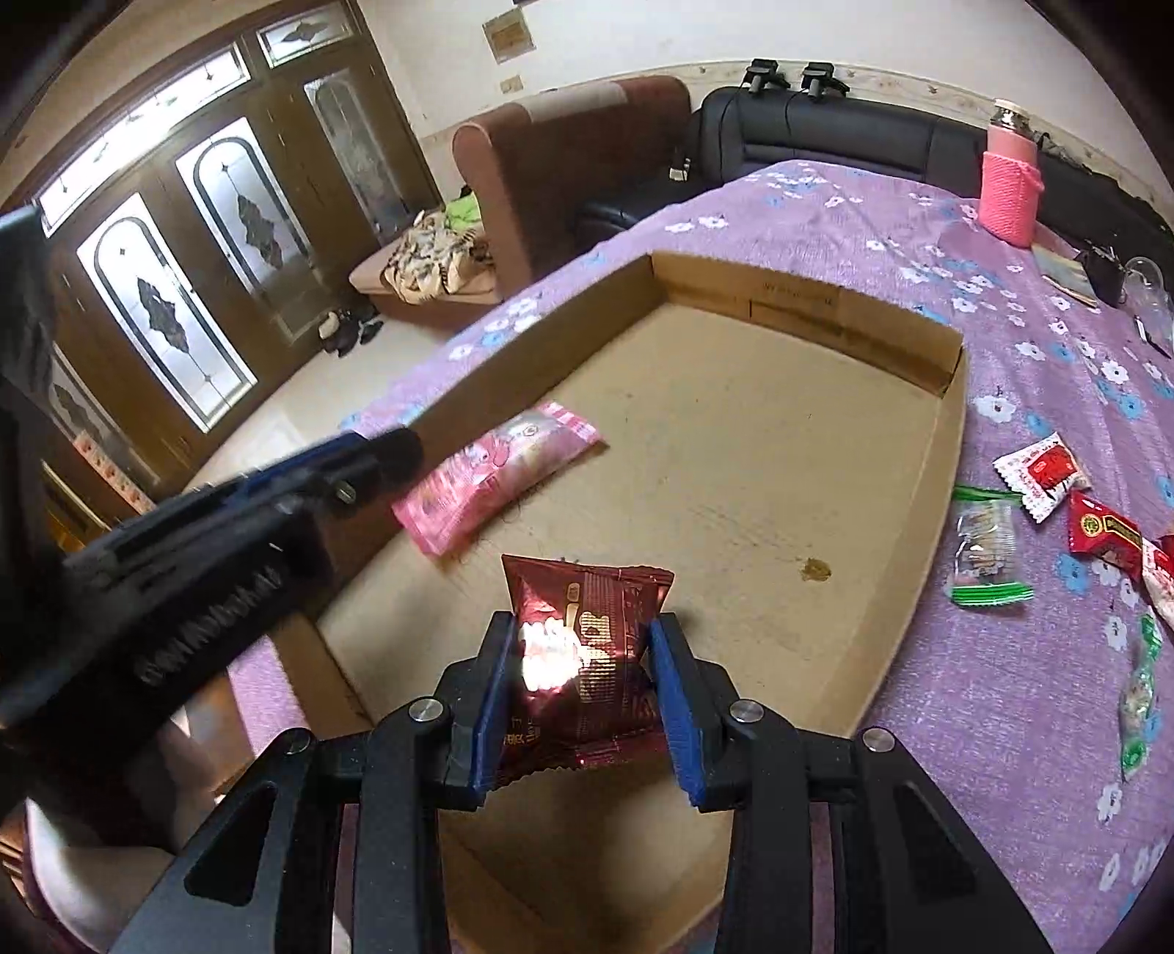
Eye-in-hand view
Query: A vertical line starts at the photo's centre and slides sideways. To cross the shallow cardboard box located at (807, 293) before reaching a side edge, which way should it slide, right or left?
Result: right
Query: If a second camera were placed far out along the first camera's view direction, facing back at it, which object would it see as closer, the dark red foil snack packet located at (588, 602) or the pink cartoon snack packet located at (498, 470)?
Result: the pink cartoon snack packet
